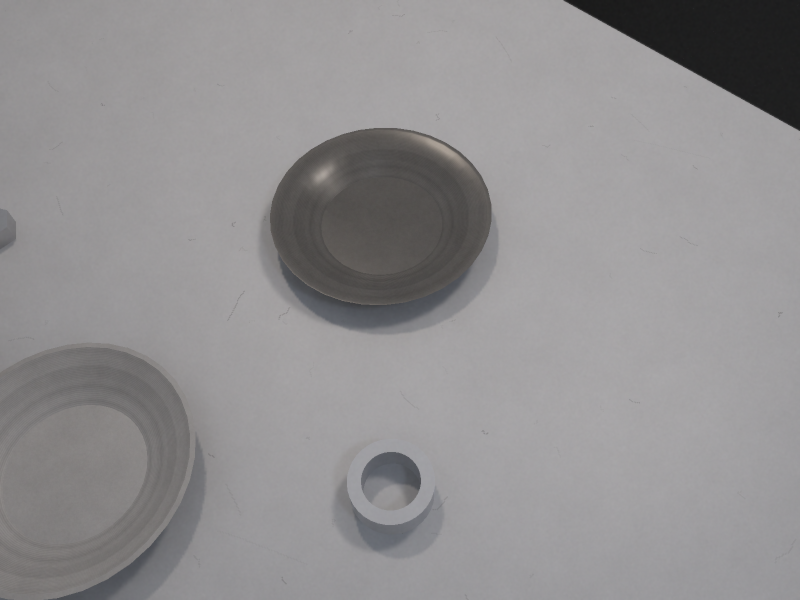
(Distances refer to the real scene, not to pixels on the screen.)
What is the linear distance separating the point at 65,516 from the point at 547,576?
26.1 centimetres

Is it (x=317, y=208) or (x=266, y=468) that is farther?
(x=317, y=208)

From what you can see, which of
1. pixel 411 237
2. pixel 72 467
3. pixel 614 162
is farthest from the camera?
pixel 614 162

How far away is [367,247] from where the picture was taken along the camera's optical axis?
50.9cm

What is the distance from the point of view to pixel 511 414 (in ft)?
1.476

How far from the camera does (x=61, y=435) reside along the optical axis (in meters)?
0.447

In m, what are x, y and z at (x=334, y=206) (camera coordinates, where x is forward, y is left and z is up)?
(0.527, 0.045, 0.064)

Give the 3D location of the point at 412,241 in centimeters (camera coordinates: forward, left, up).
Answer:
(51.0, -0.8, 3.9)

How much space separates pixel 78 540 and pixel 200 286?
0.552 ft

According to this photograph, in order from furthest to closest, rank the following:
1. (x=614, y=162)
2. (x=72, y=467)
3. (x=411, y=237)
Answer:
(x=614, y=162) > (x=411, y=237) > (x=72, y=467)

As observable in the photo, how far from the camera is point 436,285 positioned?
475 mm

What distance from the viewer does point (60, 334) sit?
1.596ft

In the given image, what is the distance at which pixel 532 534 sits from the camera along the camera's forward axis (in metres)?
0.414

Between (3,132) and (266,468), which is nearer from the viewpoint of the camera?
(266,468)

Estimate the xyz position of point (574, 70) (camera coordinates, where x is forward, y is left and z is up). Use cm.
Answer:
(59.4, -13.4, 17.6)

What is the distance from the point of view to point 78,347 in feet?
1.496

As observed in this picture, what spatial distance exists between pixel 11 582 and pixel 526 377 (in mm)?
297

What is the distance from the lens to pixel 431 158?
0.534 m

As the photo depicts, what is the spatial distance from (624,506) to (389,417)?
139 millimetres

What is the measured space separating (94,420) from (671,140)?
428 mm

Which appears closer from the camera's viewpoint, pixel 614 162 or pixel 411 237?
pixel 411 237

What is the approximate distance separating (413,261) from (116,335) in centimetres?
19.3

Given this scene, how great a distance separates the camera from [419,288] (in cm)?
47.7
